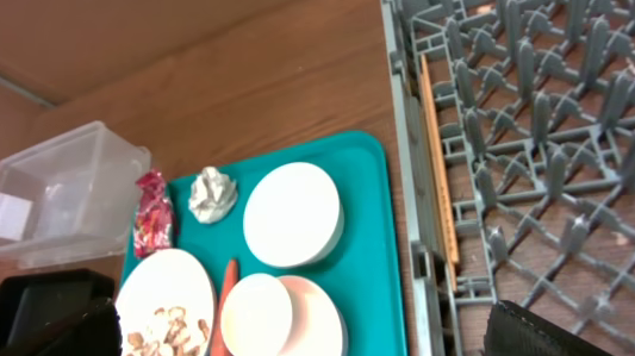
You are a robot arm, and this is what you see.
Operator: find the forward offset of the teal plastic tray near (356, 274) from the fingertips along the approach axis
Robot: 26.2 centimetres.
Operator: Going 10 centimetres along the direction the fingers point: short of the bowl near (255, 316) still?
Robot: Yes.
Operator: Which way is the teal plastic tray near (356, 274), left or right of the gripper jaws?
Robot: Right.
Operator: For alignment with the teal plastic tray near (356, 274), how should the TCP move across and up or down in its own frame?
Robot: 5.7 centimetres right; 19.3 centimetres down.
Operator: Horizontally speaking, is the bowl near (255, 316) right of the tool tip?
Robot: No.
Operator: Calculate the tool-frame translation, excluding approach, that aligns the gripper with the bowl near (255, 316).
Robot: 4.3 centimetres left; 18.8 centimetres down.
